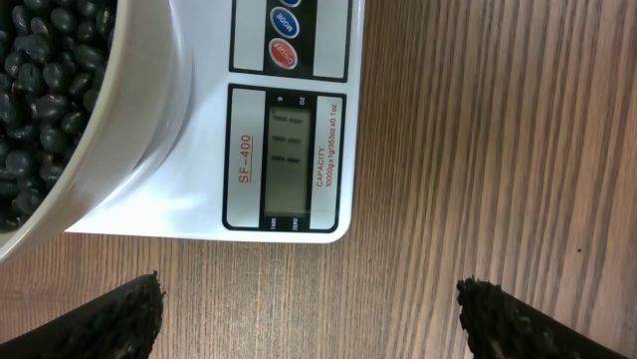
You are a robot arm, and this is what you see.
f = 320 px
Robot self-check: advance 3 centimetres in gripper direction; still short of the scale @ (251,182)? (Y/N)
Y

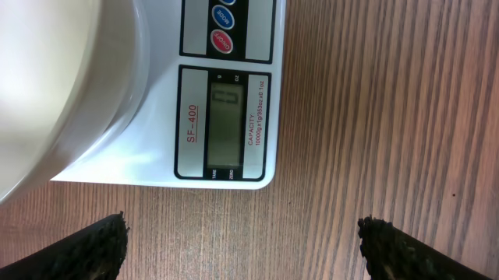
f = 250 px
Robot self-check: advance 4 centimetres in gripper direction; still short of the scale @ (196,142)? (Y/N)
Y

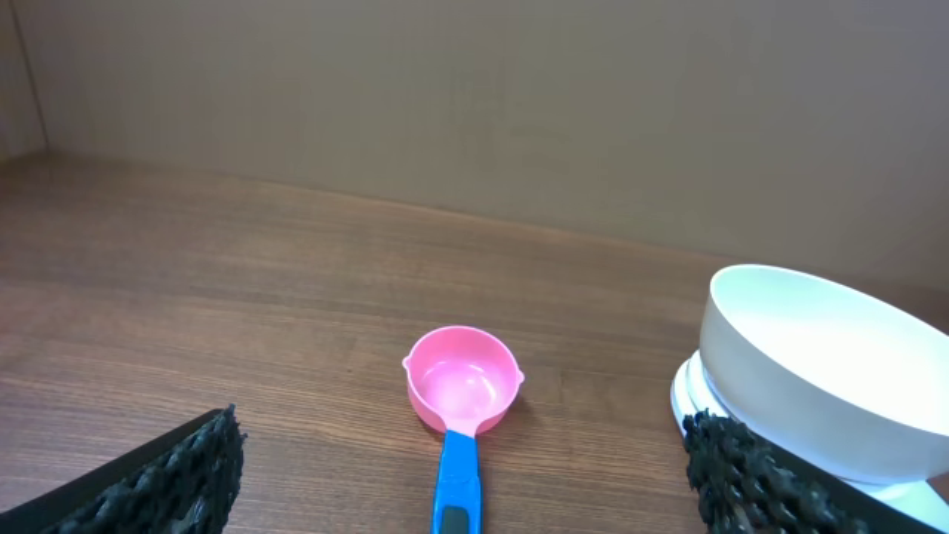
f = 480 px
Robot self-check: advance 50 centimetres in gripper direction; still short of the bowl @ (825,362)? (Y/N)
N

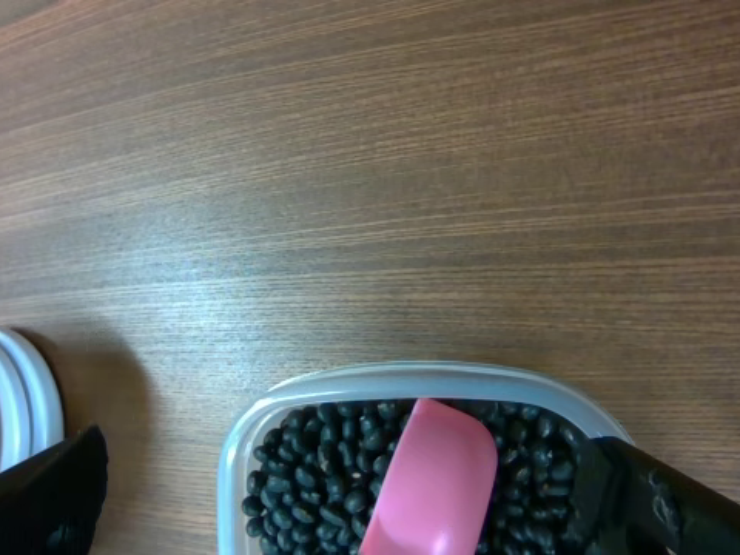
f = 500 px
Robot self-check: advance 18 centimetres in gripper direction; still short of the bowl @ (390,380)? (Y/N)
N

